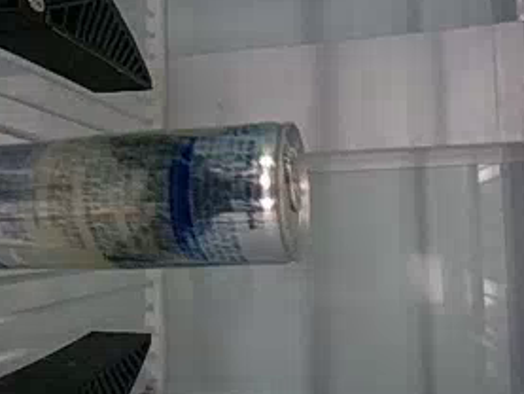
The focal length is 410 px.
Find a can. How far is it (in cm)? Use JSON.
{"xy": [159, 197], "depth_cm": 13.2}
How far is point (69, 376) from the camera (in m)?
0.127
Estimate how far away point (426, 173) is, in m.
0.295
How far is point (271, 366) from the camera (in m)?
0.310
